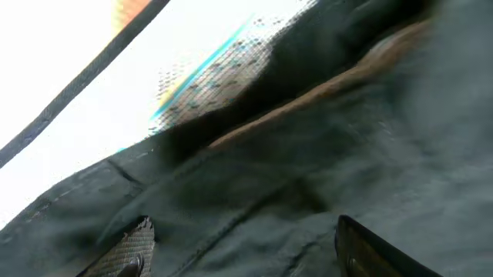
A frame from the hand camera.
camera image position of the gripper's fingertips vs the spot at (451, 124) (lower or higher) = lower
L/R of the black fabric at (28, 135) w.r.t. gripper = left
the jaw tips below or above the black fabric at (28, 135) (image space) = below
